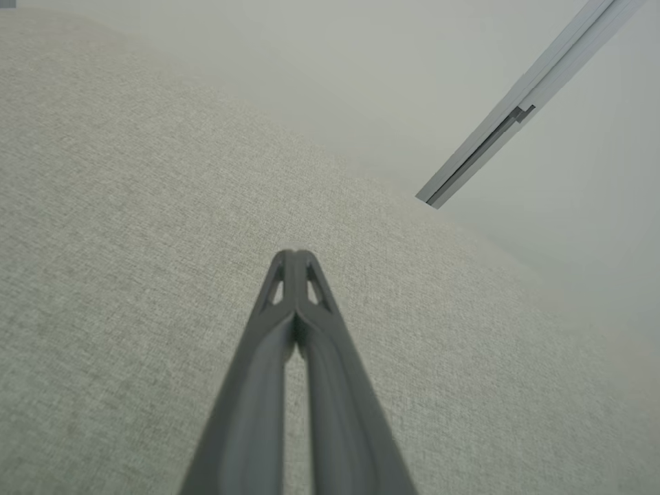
How far is the spot at pixel (374, 254) located from the spot at pixel (279, 144), in m? roughly 0.158 meters
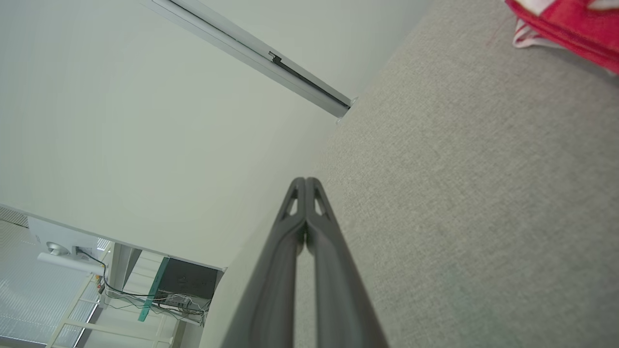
How far is the spot at pixel (351, 44) located from the spot at pixel (317, 34), in m? roughly 0.088 meters
